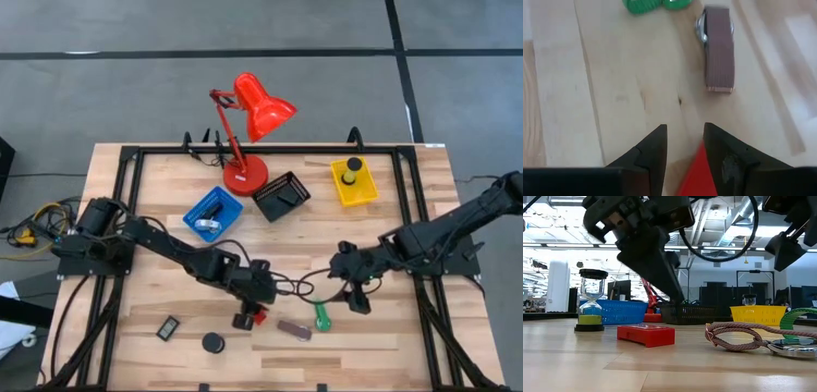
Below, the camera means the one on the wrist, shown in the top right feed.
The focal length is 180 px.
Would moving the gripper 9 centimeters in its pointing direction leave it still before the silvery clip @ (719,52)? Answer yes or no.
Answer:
No
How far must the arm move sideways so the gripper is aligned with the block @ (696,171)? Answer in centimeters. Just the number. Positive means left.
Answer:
-1.1
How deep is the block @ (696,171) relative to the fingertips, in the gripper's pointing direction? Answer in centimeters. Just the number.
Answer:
2.0
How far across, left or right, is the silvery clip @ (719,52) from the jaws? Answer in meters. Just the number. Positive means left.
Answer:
-0.031
